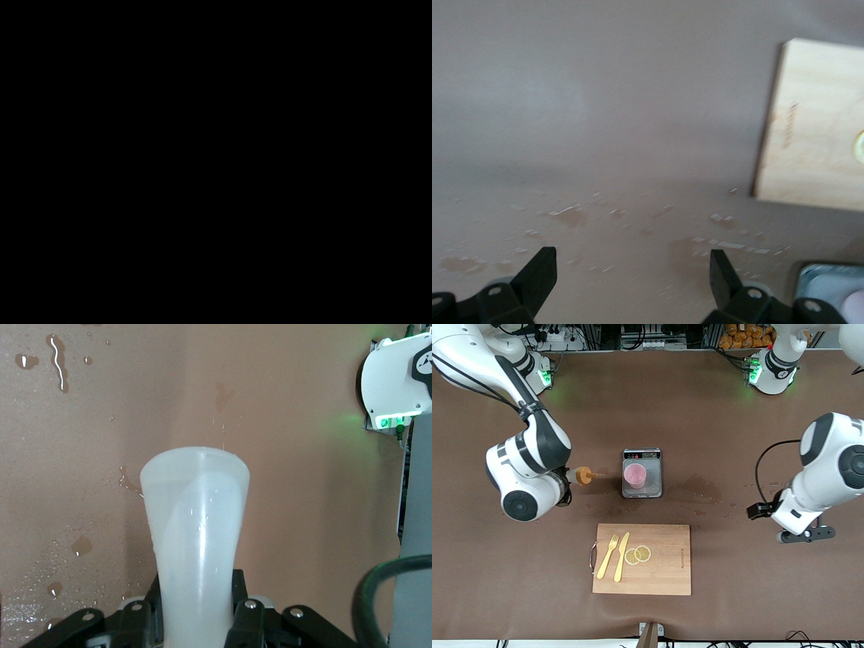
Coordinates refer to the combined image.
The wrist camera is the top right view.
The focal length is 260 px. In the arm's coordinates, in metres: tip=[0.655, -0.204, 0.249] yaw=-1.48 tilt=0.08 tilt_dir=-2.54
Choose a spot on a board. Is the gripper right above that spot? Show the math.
Board: at (817, 128)
Spot straight below the gripper: (637, 180)
Gap right in the picture ≈ 0.272 m
Gap up in the picture ≈ 0.077 m
Picture right, in the arm's axes = (cos(yaw), sin(yaw)) = (cos(-1.48), sin(-1.48)) = (0.091, -0.996)
Picture up, in the arm's axes = (-sin(yaw), cos(yaw)) = (0.996, 0.091)
Move = gap right × picture right + gap up × picture up = 0.272 × (0.091, -0.996) + 0.077 × (0.996, 0.091) = (0.101, -0.264) m
New position = tip + move = (0.655, -0.204) + (0.101, -0.264) = (0.756, -0.468) m
Length of the move = √(0.101² + (-0.264)²) = 0.283 m
Lined up (within 0.02 m)? 0.283 ≥ 0.02, so no
